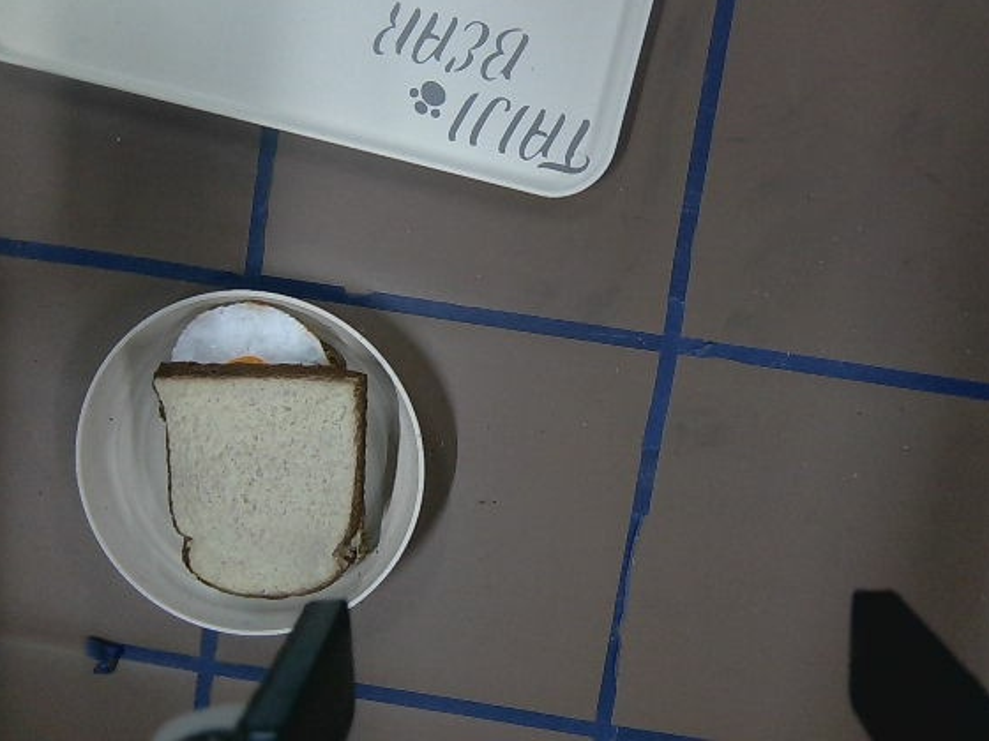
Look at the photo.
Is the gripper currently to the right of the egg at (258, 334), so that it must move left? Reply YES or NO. YES
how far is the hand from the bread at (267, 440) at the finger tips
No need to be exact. Roughly 33 cm.
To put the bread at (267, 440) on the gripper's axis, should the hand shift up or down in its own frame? Shift down.
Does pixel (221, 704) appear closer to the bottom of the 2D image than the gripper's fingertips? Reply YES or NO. YES.
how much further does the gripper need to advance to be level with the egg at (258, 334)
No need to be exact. Looks like 30 cm.
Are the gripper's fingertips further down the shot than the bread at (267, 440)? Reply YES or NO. YES.
